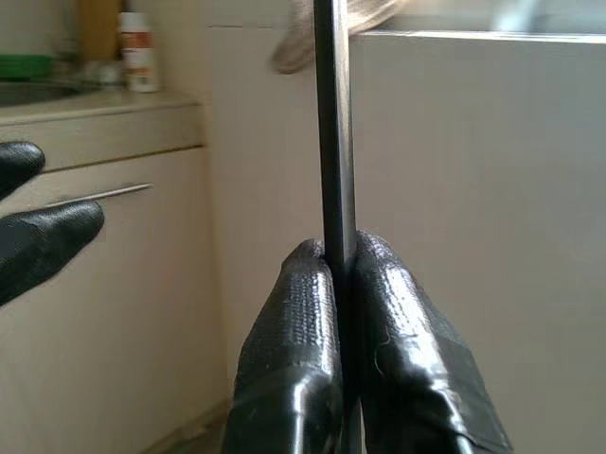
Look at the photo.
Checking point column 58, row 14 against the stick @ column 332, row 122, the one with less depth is the stick @ column 332, row 122.
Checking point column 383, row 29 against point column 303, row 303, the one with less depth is point column 303, row 303.
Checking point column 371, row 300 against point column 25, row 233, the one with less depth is point column 371, row 300.
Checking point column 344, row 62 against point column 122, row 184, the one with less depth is point column 344, row 62.
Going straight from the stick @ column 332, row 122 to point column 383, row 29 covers 32.6 centimetres.
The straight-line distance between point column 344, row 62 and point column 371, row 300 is 5.3 centimetres.
